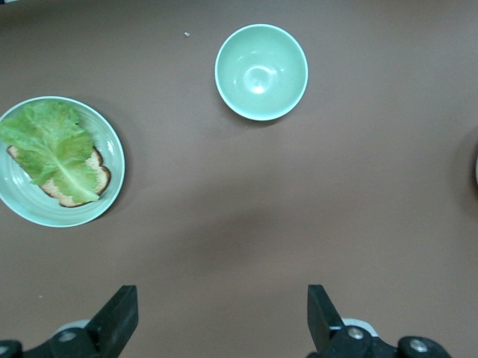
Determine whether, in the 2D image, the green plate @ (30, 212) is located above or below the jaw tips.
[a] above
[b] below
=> a
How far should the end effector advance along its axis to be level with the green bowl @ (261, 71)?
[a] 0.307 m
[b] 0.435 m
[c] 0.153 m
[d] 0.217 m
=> a
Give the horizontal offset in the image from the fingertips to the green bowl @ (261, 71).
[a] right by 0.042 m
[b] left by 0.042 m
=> a
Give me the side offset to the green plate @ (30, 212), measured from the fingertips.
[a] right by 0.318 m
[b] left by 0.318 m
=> b
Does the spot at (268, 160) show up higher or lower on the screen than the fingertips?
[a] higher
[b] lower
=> a
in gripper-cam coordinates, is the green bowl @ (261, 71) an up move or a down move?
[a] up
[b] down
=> a
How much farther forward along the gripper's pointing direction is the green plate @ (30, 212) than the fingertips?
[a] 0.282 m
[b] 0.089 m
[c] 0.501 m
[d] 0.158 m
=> a
